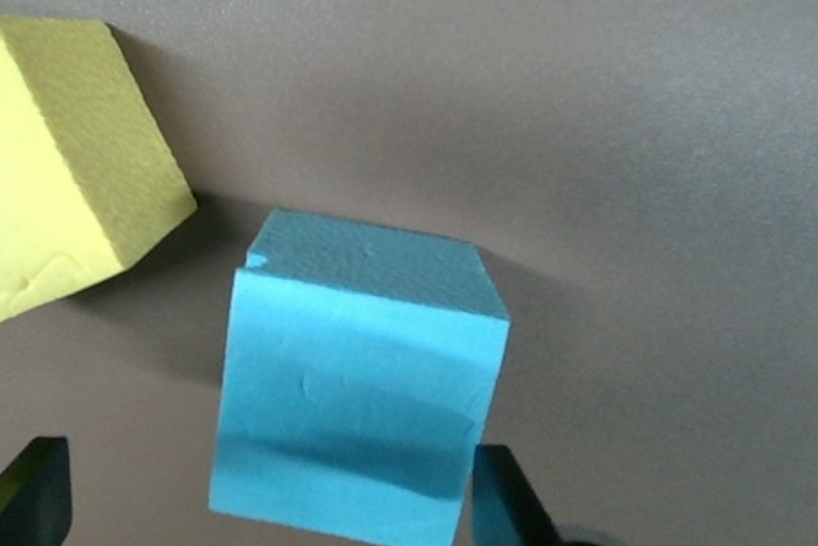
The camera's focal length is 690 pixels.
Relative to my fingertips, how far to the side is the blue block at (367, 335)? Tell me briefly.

From here, 2.1 cm to the right.

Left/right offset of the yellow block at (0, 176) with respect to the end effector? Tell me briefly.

Something like 5.8 cm to the left.

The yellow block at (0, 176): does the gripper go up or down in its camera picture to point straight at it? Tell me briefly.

Up.

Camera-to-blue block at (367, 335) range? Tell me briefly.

14.7 cm from the camera.

